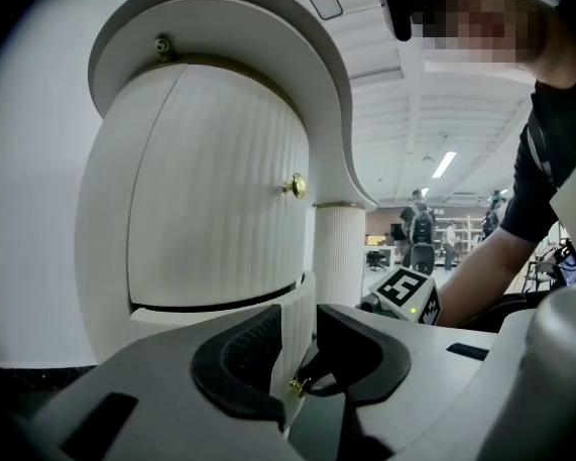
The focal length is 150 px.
[request] Who's closer to the camera, the point at (x=390, y=204) or the point at (x=256, y=149)?
[reply] The point at (x=256, y=149).
[request] Compute the depth of the point at (x=340, y=194) in camera coordinates.
[reply] 24.4 in.
[request] Can you tell me which is farther away, the point at (x=299, y=161) or the point at (x=393, y=129)?
[reply] The point at (x=393, y=129).
